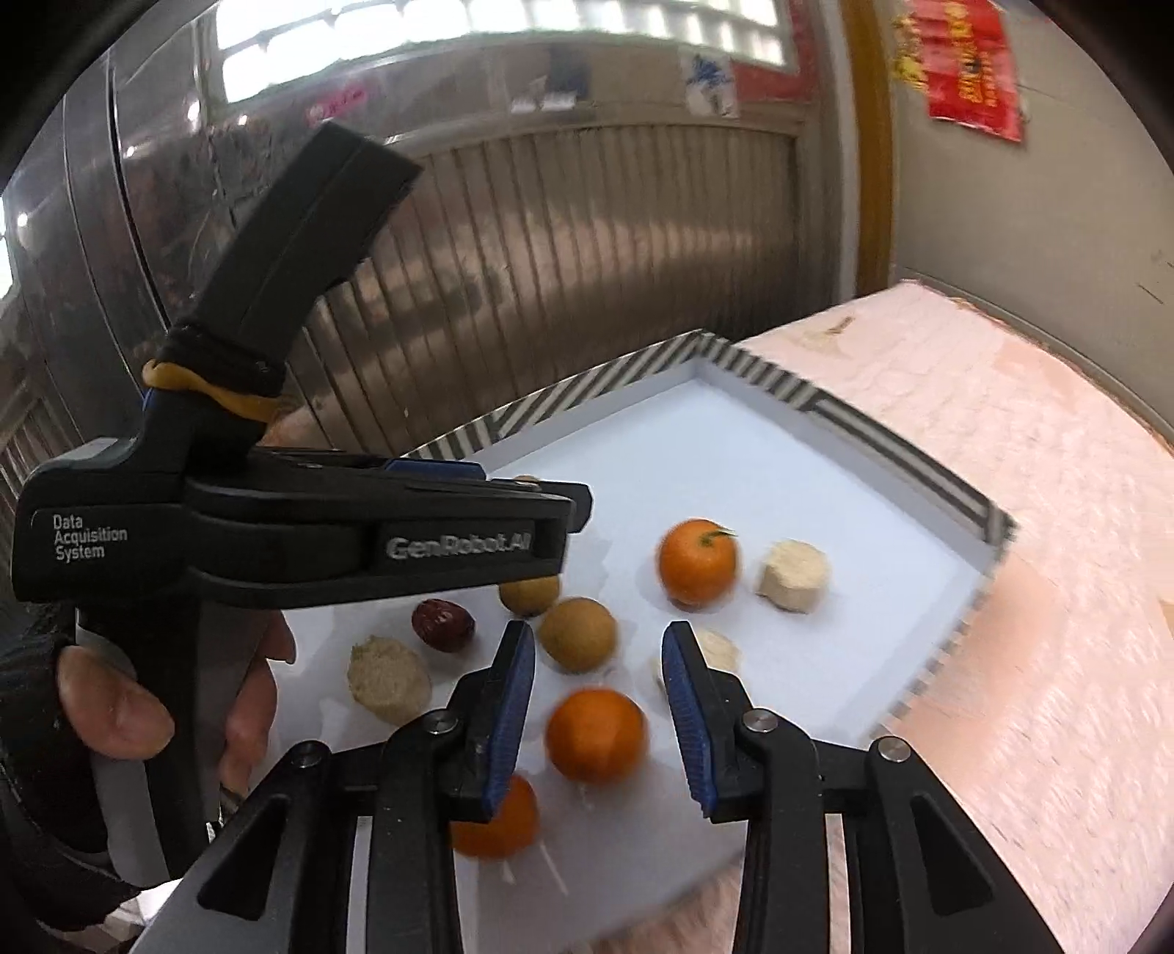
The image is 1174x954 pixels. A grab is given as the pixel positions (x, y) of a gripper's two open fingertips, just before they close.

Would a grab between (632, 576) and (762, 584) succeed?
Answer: Yes

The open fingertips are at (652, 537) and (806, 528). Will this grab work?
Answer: No

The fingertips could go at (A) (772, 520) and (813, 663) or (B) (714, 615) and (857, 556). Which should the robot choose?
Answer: A

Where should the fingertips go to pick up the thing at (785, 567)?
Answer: [[781, 641], [797, 535]]

